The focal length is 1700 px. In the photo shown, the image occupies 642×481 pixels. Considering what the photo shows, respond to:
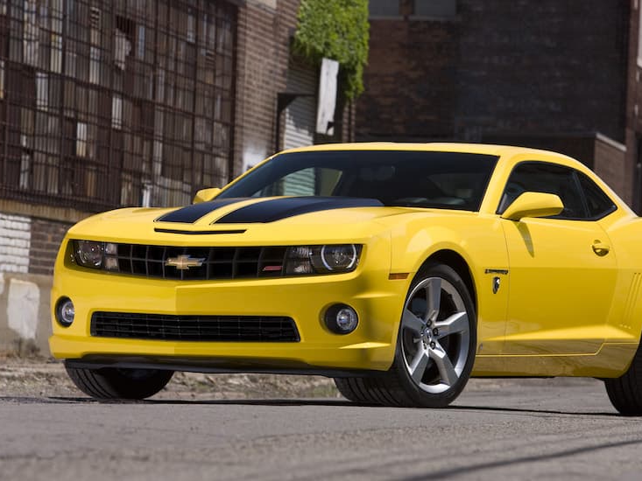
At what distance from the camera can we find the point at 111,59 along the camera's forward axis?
19031 mm

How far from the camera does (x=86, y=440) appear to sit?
633 centimetres

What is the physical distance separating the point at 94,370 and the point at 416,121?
92.3ft

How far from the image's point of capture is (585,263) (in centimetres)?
987

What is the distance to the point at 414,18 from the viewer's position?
1466 inches

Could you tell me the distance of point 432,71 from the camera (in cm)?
3717

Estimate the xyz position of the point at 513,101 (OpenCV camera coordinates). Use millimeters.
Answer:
(4162, -2999, 36661)

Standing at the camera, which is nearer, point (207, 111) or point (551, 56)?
point (207, 111)

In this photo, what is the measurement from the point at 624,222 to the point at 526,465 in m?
4.51

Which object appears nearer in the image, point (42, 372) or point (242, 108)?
point (42, 372)

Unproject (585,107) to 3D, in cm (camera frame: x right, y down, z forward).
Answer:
(566, -286, 3634)

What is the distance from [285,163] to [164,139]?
10.2 m

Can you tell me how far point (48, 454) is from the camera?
5826 mm

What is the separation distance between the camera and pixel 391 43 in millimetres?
37397

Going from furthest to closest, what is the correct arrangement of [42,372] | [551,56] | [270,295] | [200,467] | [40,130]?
[551,56] > [40,130] > [42,372] > [270,295] > [200,467]

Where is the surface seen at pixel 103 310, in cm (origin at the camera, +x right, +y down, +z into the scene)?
(-112, 36, 879)

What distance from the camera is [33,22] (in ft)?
56.6

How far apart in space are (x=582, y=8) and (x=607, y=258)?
89.6ft

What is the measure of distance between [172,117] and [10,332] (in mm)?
5251

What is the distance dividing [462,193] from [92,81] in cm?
967

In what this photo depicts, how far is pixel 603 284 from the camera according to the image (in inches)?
392

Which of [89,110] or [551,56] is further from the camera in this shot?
[551,56]

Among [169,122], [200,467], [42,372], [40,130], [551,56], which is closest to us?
[200,467]
